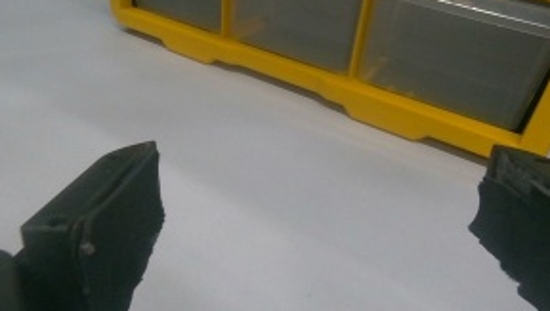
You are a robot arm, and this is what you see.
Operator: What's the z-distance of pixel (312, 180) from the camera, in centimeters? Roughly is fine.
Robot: Its depth is about 25 cm.
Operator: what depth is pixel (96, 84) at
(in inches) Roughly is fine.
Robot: I'd say 13 in.
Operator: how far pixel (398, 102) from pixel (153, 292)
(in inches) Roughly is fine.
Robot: About 8 in.
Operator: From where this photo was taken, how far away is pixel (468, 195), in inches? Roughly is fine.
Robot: It's about 10 in away.
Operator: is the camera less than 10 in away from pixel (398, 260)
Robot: Yes
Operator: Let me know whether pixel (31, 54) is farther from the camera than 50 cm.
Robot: No
